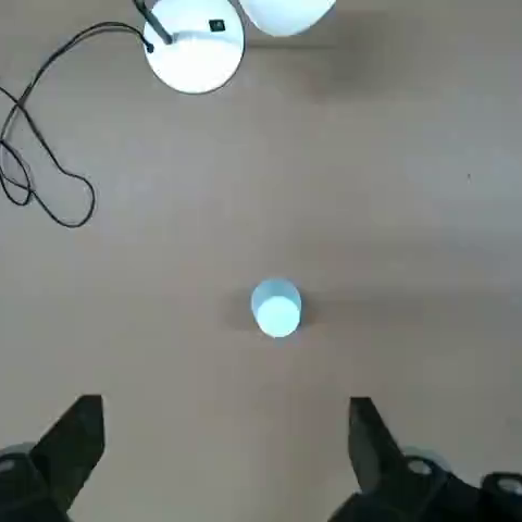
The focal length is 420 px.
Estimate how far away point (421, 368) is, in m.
0.66
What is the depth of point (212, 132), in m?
0.61
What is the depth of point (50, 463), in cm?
10.7
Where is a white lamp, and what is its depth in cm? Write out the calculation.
Pixel: (197, 35)
Opposite edges: (153, 46), (244, 46)
Size in the image = 244 - 153 = 91 px
Real size ≈ 12.4 cm
Depth = focal length * real size / size in the image = 420 * 12.4 / 91 = 57.2 cm
